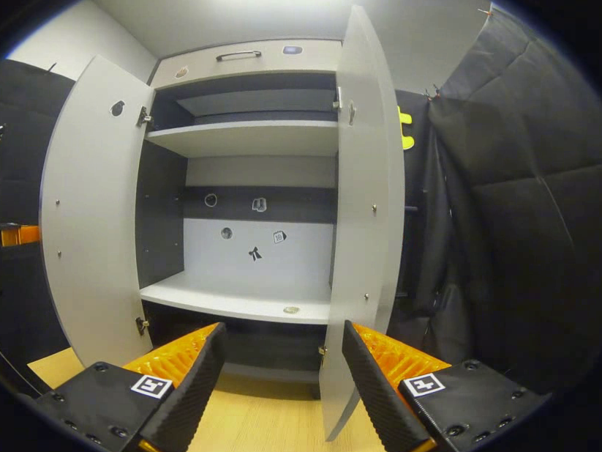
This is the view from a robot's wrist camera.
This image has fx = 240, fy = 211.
<question>please estimate depth for the cabinet at (261, 245)
In mm, please. Roughly is fine.</question>
<answer>Maybe 705 millimeters.</answer>
<question>Can you estimate how far the point at (396, 393) is from the cabinet at (261, 245)? In mm, please. Roughly is fine.</question>
<answer>About 660 millimeters apart.</answer>
<question>distance camera the point at (230, 398)
In mm, please. Roughly is fine.</question>
<answer>About 468 millimeters from the camera.</answer>
<question>What is the distance between the camera and the point at (377, 78)? In mm, please. Roughly is fine.</question>
<answer>About 174 millimeters from the camera.</answer>
<question>Give me the depth of the point at (363, 166). In mm, please. Roughly is fine.</question>
<answer>Its depth is about 253 millimeters.</answer>
<question>For this image, determine the depth of the point at (396, 393). In mm, please. Roughly is fine.</question>
<answer>Approximately 64 millimeters.</answer>
<question>Out of the point at (394, 266) and the point at (239, 239), which is closer in?</question>
<answer>The point at (394, 266) is nearer the lens.</answer>
<question>Camera distance of the point at (126, 144)? In mm, please. Roughly is fine.</question>
<answer>The depth is 389 millimeters.</answer>
